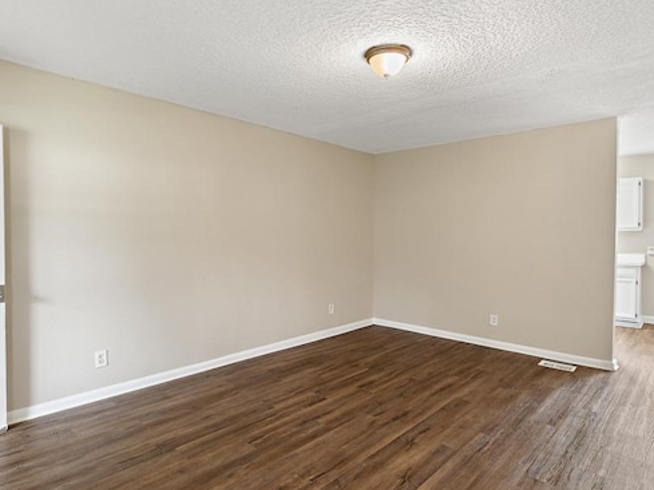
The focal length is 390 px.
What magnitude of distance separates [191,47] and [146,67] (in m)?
0.52

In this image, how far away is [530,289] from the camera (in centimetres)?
458

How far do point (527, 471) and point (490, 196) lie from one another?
3252 mm

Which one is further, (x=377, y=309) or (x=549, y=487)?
(x=377, y=309)

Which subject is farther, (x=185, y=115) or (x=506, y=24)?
(x=185, y=115)

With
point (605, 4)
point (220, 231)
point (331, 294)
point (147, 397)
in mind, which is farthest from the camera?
point (331, 294)

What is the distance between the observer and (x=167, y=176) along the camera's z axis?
3486 millimetres

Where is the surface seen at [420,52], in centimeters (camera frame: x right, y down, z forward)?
(61, -128, 262)

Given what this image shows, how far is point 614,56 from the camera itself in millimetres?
2731

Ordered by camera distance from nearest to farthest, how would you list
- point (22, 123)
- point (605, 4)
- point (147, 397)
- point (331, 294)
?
1. point (605, 4)
2. point (22, 123)
3. point (147, 397)
4. point (331, 294)

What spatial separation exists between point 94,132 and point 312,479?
9.77 feet

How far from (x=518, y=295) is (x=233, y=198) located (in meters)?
3.42

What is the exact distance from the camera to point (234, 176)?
13.3ft

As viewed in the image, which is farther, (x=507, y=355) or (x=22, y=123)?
(x=507, y=355)

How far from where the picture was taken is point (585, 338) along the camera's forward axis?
422 centimetres

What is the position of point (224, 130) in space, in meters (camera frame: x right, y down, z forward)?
(-1.07, -1.19, 3.95)

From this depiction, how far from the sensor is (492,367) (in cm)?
409

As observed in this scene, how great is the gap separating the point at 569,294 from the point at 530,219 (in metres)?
0.89

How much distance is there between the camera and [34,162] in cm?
272

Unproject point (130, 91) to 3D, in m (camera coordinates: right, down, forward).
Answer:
(-1.68, -1.31, 3.21)

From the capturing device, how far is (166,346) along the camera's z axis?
3484 mm

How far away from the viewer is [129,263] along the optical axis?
3225 mm

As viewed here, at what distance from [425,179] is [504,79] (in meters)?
2.30
